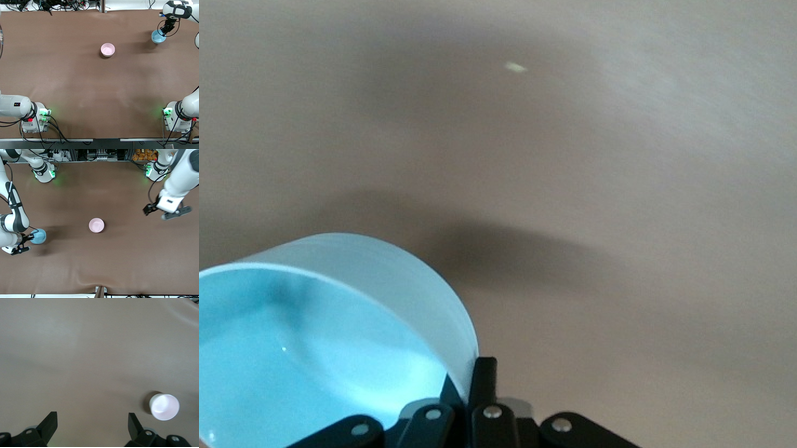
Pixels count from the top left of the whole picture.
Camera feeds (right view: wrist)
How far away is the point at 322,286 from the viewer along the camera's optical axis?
6.68 inches

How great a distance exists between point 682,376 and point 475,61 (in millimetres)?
198

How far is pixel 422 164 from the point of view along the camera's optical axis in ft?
0.676

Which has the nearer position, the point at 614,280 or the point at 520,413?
the point at 520,413

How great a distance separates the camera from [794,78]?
17.6cm

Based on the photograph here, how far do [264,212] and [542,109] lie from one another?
156mm

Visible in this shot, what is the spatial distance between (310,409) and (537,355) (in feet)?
0.387

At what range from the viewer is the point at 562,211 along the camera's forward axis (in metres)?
0.205

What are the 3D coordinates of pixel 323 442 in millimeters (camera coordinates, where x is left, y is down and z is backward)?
(44, 55, -104)

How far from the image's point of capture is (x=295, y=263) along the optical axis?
0.397 feet

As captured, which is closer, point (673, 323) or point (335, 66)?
point (335, 66)

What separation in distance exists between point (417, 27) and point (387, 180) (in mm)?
73

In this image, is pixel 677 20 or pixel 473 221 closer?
pixel 677 20

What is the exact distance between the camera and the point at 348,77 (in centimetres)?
19.6

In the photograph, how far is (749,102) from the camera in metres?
0.181

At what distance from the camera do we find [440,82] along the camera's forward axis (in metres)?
0.192

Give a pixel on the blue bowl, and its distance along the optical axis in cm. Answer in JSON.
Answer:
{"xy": [304, 346], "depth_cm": 17.4}

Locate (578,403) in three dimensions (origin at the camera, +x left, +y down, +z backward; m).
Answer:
(-0.047, 0.105, -0.242)
